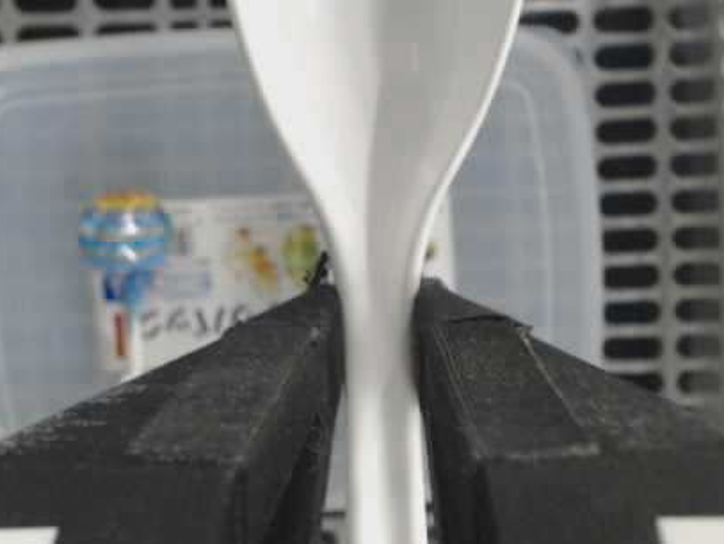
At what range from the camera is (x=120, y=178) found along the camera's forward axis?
1.176ft

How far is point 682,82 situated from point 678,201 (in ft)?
0.155

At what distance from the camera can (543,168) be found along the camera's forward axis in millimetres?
364

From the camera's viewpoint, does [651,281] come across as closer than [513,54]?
No

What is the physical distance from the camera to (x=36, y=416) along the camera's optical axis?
0.364 meters

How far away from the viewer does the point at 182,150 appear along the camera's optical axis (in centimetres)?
35.9

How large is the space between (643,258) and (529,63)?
0.387 feet

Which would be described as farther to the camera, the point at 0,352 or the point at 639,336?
the point at 639,336

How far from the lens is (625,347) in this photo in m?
0.452

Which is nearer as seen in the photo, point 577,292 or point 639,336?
point 577,292

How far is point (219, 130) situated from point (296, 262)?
0.158 ft

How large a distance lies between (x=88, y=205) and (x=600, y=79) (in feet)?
0.670

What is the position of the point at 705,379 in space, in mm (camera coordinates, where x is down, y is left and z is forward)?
(43, -137, 447)

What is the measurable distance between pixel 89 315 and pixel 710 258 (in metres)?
0.236

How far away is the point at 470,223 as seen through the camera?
0.365 metres

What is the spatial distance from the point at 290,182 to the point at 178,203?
0.118 feet

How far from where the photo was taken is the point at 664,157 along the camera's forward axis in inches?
17.42

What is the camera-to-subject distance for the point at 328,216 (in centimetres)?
16.3

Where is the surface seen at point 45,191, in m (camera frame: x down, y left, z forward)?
(-0.025, 0.099, 0.358)

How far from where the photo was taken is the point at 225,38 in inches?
14.10

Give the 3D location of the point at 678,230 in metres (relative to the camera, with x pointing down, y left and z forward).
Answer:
(-0.017, -0.127, 0.450)
